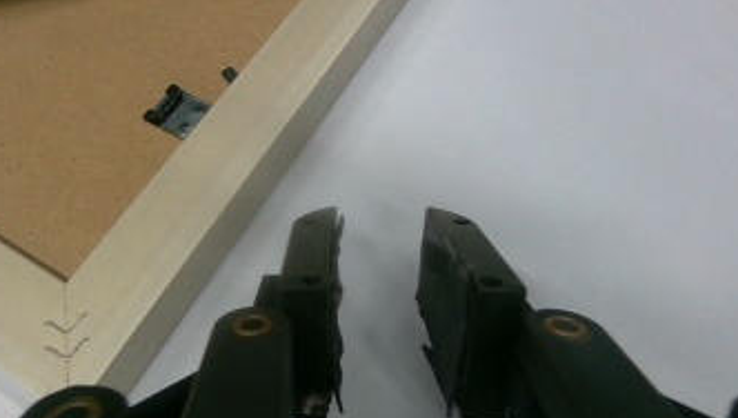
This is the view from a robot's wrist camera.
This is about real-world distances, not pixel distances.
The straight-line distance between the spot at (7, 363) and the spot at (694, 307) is 18 cm.
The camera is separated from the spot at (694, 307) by 14 cm.
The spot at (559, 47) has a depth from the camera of 18 cm.
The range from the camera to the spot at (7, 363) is 10 cm.
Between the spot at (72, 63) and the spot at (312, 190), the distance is 9 cm.
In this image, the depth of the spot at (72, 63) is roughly 15 cm.
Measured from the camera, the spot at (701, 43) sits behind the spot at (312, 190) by 3 cm.
